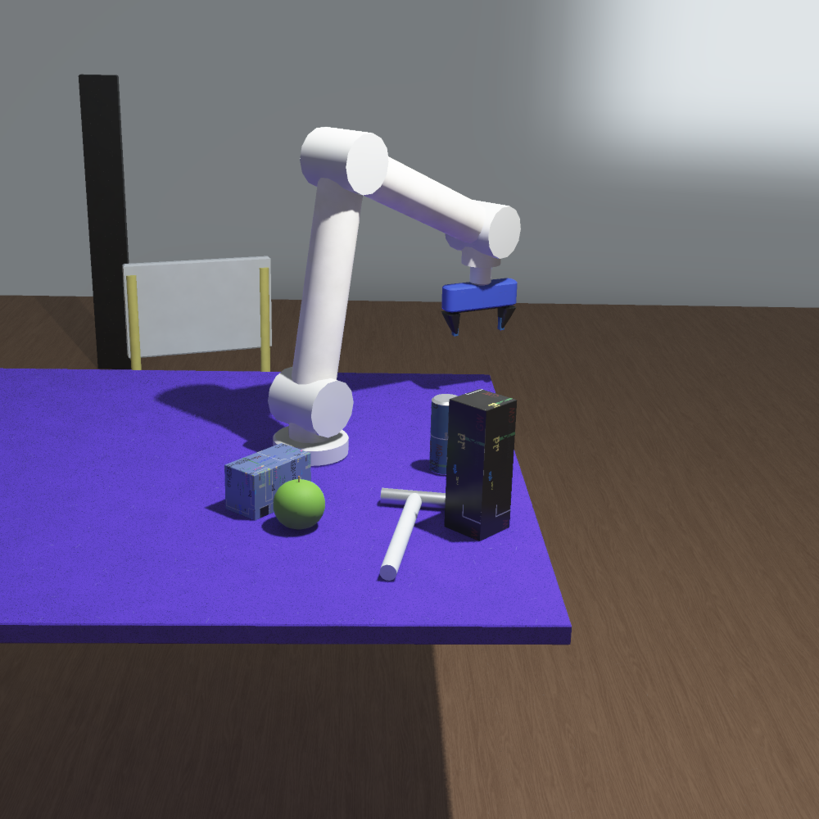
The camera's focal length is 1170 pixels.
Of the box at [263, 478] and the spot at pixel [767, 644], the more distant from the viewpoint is the spot at pixel [767, 644].
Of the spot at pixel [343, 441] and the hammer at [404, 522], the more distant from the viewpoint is the spot at pixel [343, 441].
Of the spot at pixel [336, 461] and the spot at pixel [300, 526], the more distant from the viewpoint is the spot at pixel [336, 461].
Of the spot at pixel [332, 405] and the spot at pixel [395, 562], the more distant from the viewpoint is the spot at pixel [332, 405].
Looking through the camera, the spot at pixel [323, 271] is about 6.5 feet away.
